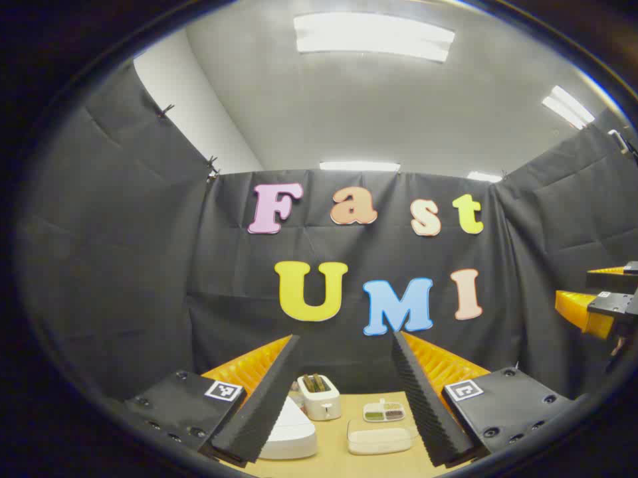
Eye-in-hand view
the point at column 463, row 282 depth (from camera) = 91.4 cm.
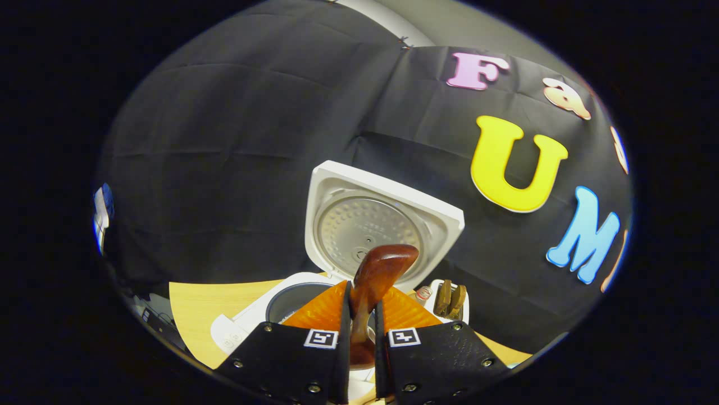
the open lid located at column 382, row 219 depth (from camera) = 25.0 cm.
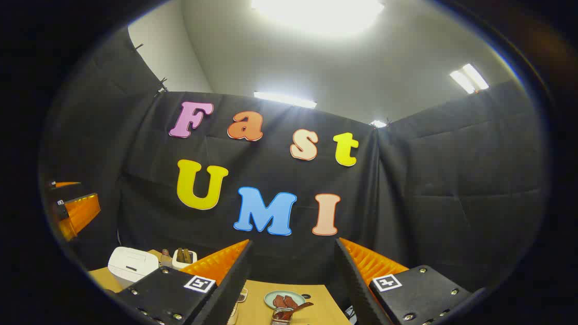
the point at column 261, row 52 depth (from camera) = 190.9 cm.
